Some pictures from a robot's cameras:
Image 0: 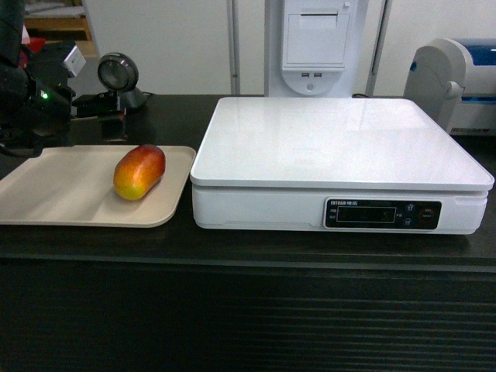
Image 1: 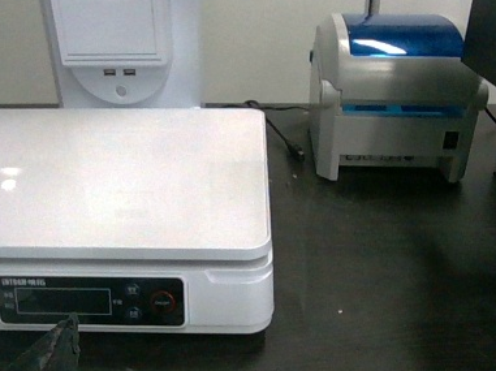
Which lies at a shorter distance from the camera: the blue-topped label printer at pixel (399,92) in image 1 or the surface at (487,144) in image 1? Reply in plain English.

The blue-topped label printer at pixel (399,92) in image 1 is closer.

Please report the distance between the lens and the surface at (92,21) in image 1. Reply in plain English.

The depth is 23.3 inches.

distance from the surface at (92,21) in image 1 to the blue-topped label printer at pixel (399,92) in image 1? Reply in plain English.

The distance is about 13.7 inches.

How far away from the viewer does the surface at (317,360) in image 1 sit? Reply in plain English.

Maybe 14.9 inches.

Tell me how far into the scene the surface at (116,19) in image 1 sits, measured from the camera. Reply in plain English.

It's roughly 23.3 inches from the lens.

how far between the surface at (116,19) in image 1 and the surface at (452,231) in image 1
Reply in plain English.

Looks like 16.9 inches.

